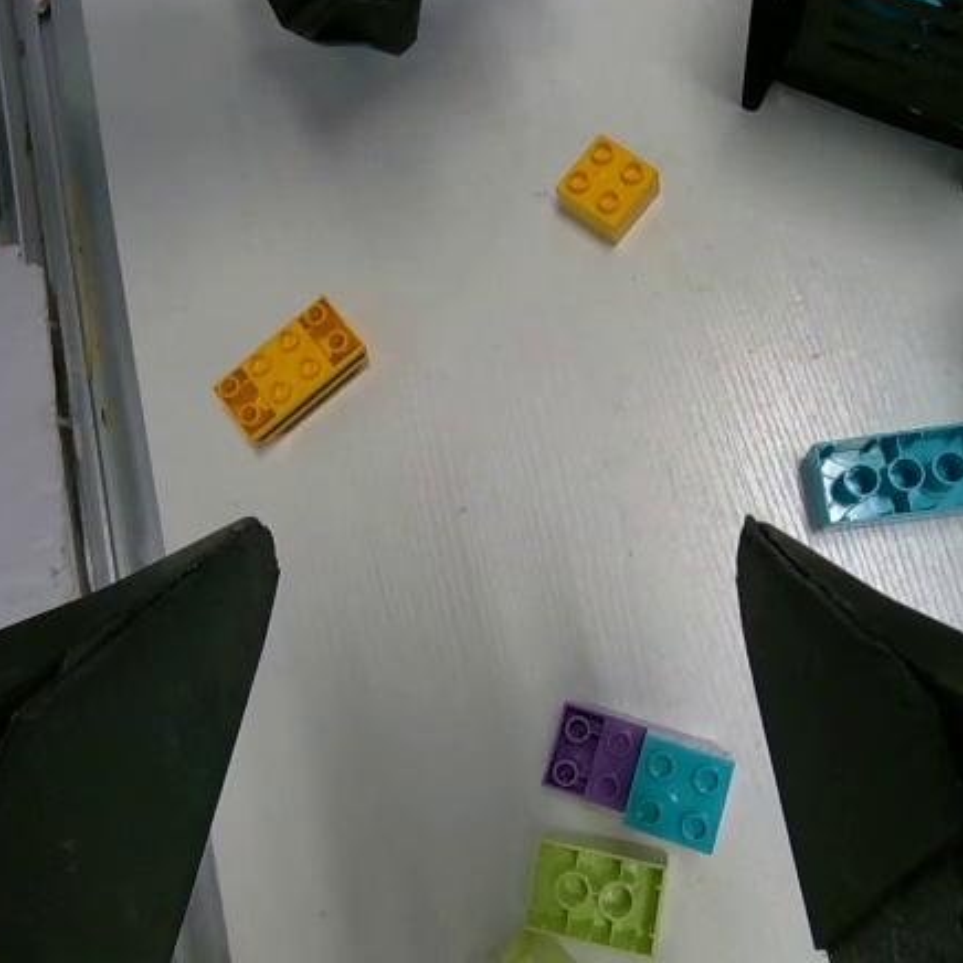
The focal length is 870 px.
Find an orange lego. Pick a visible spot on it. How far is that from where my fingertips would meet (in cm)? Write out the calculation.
Where the fingertips would meet: at (505, 542), depth ≈ 14.9 cm
Orange lego: at (312, 354), depth ≈ 36.8 cm
Ahead = object depth − fingertip depth = 36.8 − 14.9 = 21.9 cm
Right of the fingertips ≈ -9.1 cm
Down from the fingertips ≈ -5.5 cm
Total distance = √(ahead² + right² + down²) = √(21.9² + (-9.1)² + (-5.5)²) = 24.3 cm
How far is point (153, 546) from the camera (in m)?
0.39
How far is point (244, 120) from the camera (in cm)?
42.0
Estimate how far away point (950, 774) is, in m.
0.07
